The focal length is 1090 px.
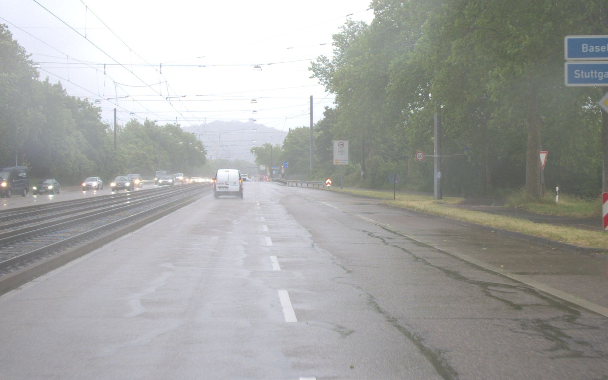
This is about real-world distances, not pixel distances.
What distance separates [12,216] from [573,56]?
2378cm

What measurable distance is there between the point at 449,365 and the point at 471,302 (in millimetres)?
4327

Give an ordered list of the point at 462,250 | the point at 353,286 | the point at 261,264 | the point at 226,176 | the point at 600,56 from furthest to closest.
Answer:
the point at 226,176 > the point at 600,56 > the point at 462,250 > the point at 261,264 > the point at 353,286

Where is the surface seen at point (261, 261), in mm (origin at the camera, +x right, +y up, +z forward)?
(-715, -1314, 19110)

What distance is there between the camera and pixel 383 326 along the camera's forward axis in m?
11.1

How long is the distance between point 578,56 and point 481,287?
11.2 metres

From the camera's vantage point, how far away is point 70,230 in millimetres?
31206

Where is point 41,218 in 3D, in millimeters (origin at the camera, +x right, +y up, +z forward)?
(-9694, -1174, 40436)

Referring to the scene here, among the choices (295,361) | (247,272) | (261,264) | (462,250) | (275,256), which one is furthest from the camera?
(462,250)

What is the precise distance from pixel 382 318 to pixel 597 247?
11.3m

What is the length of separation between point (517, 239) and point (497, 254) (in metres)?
3.13

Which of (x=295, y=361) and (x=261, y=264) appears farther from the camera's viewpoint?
(x=261, y=264)

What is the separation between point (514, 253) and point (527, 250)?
1.45 meters

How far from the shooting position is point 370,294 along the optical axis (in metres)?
13.8

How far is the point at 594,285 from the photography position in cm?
1546

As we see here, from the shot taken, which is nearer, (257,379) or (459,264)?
(257,379)

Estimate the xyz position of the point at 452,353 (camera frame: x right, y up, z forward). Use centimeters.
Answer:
(132, -146, 955)

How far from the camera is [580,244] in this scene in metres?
22.4

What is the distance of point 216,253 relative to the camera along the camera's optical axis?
807 inches

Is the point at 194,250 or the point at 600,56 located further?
the point at 600,56

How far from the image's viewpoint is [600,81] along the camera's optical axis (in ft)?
80.2

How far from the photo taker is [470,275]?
1674 centimetres

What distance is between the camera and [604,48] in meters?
24.4
